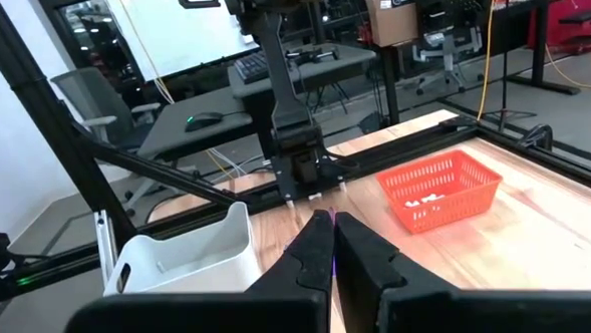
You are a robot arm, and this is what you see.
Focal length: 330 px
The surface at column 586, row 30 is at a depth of 3.175 m.
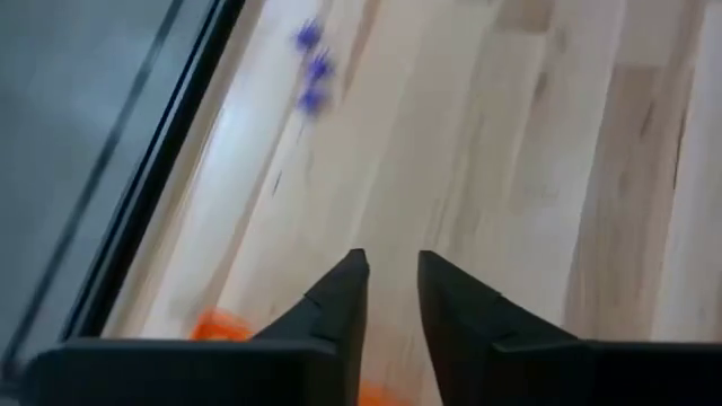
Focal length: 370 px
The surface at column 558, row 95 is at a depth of 0.244 m.
